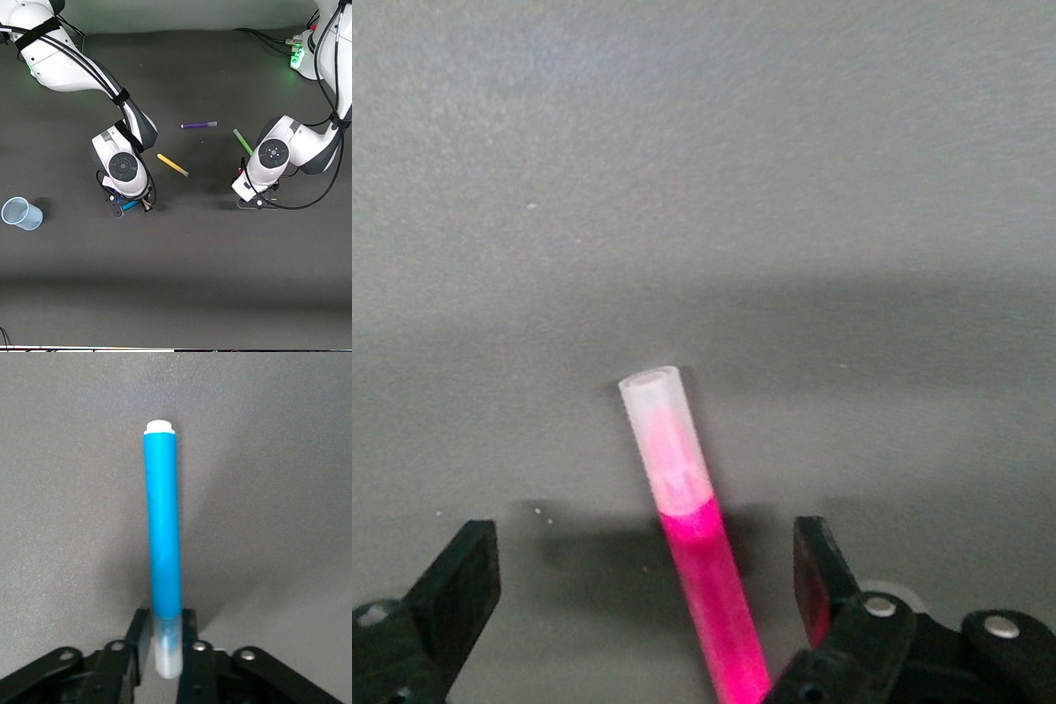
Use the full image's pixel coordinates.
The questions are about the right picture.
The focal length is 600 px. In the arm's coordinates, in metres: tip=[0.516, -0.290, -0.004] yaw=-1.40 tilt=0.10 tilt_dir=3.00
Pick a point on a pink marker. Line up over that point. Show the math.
Pink marker: pixel (692, 516)
Going straight down, the gripper lands at: (648, 559)
Error right in the image ≈ 0.012 m
Error up in the image ≈ 0.017 m
Image right, in the arm's axes = (cos(yaw), sin(yaw)) = (cos(-1.40), sin(-1.40)) = (0.170, -0.985)
Image up, in the arm's axes = (-sin(yaw), cos(yaw)) = (0.985, 0.170)
Move = error right * image right + error up * image up = 0.012 * (0.170, -0.985) + 0.017 * (0.985, 0.170) = (0.019, -0.009) m
Target = tip + move = (0.516, -0.290) + (0.019, -0.009) = (0.535, -0.299) m
Distance to move = sqrt(0.019^2 + (-0.009)^2) = 0.021 m
Lined up before moving (within 0.02 m)? 0.021 >= 0.02, so no
